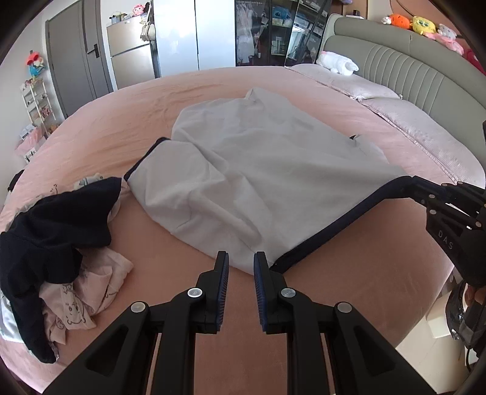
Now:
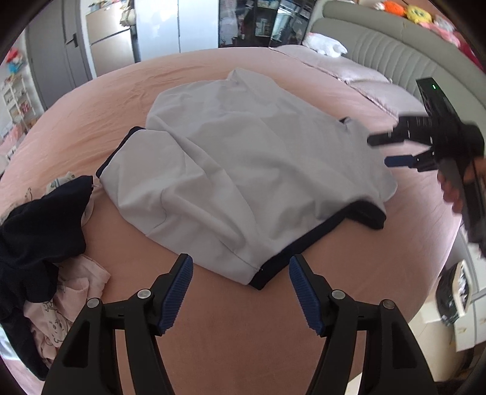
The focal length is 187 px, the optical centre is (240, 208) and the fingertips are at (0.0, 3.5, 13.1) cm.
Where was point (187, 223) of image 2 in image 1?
[209, 222]
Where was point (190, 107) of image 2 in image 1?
[212, 123]
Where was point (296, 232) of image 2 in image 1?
[307, 232]
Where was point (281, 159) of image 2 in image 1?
[295, 170]
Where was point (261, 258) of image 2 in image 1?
[276, 254]
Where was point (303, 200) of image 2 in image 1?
[315, 205]
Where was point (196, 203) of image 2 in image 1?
[220, 204]
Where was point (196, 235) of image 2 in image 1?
[217, 233]
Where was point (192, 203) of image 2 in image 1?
[216, 203]
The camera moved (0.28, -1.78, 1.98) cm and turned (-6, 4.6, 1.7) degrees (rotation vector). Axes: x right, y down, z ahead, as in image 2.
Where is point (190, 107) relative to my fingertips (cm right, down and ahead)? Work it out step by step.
In image 1: (212, 123)
Lens distortion: too large to triangulate
Depth by eye ~ 27.6 cm
Right of the camera ~ -8.4 cm
Down from the camera ~ -16.9 cm
From the fingertips = (right, down, depth) - fingertips = (-8.4, -16.9, 27.6) - (0.0, 3.5, 13.1) = (-8.4, -20.4, 14.5) cm
Between the fingers? no
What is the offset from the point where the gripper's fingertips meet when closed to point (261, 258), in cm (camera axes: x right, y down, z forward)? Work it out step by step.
In image 1: (276, 254)
Lens distortion: small
With the camera's turn undone = (276, 254) rotated by (6, -4.6, -1.7) degrees = (261, 232)
Disparity in y = 232 - 258 = -26 px
Pixels from centre = 232 - 208 = 24 px
Depth = (focal length * move down - pixels from centre * move ahead) / disparity = (187 * (-1.78) - 24 * 1.98) / (-26) = (-332.86 - 47.52) / (-26) = -380.38 / (-26) = 14.6 cm
Right of the camera ~ 1.7 cm
Down from the camera ~ 4.1 cm
From the fingertips = (right, down, depth) - fingertips = (1.7, 4.1, 14.6) - (0.0, 3.5, 13.1) = (1.7, 0.6, 1.5) cm
Between the fingers? maybe
